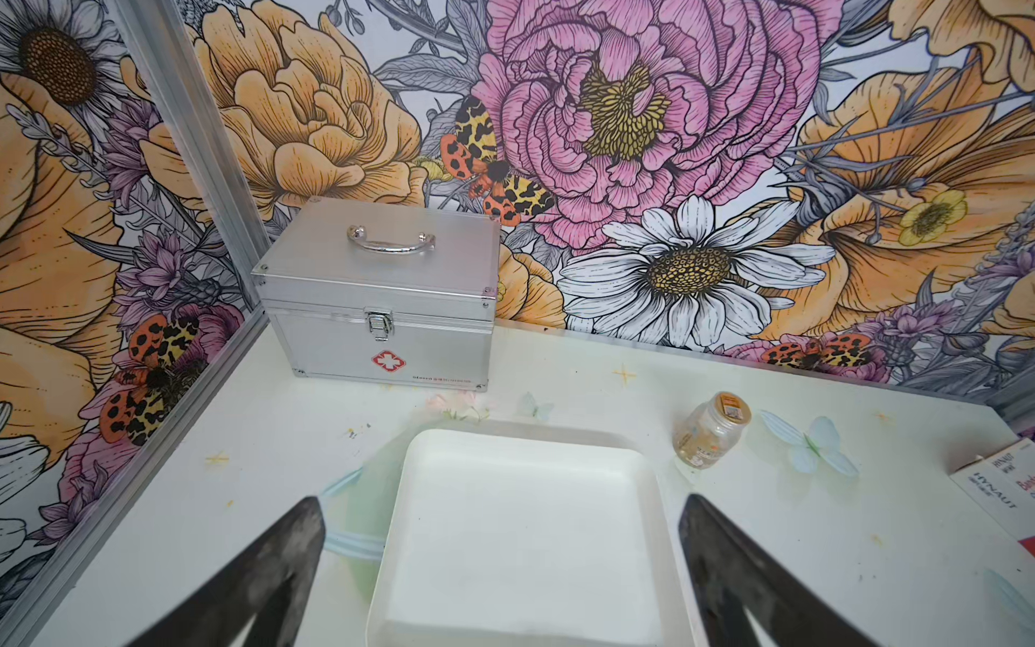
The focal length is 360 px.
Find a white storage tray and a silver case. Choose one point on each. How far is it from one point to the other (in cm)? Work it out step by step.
White storage tray: at (530, 544), depth ≈ 37.1 cm
Silver case: at (329, 286), depth ≈ 37.7 cm
Difference across the image ≈ 32.4 cm
Depth difference = 37.7 − 37.1 = 0.6 cm
Distance = √(difference across the image² + depth difference²) = √(32.4² + 0.6²) = 32.4 cm
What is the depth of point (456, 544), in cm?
36.4
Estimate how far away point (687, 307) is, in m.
0.545
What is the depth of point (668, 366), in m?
0.551
